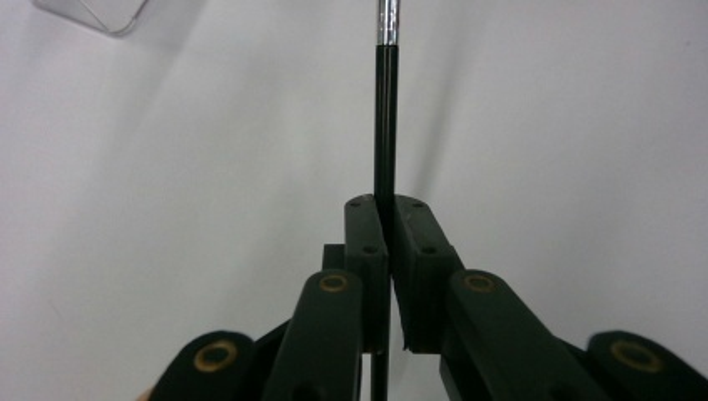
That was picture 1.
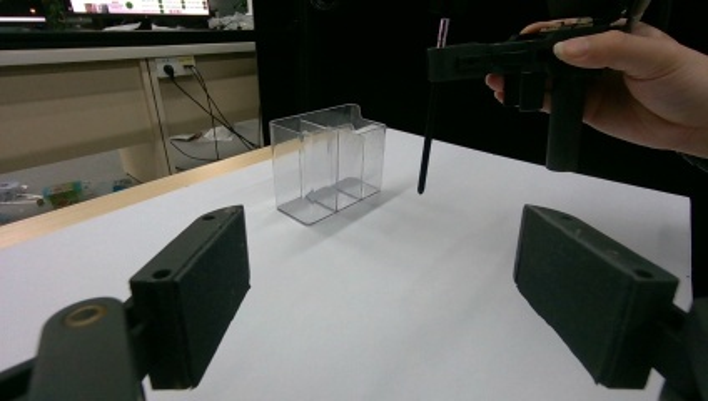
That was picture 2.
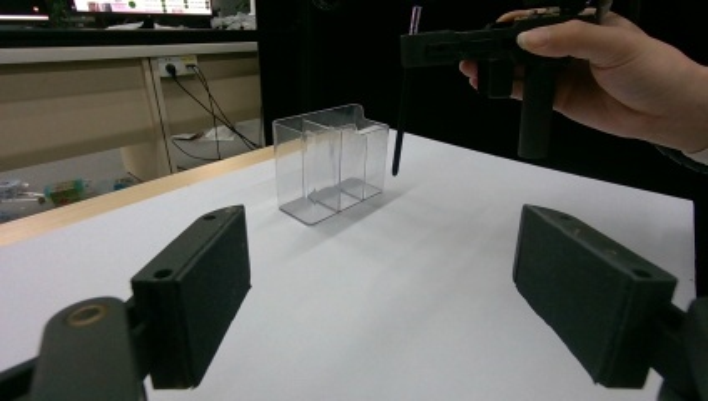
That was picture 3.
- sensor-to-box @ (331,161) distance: 37.1 cm
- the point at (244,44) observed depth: 156.9 cm
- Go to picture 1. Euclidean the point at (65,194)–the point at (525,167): 20.3 cm
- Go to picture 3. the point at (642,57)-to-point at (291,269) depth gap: 8.6 cm
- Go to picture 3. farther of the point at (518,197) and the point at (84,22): The point at (84,22)
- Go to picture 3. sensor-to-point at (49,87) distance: 123.3 cm
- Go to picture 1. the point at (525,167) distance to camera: 15.8 cm
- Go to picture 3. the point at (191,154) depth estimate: 180.5 cm
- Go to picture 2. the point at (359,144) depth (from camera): 39.9 cm
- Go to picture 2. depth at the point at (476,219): 41.9 cm
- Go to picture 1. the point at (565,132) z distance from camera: 16.2 cm
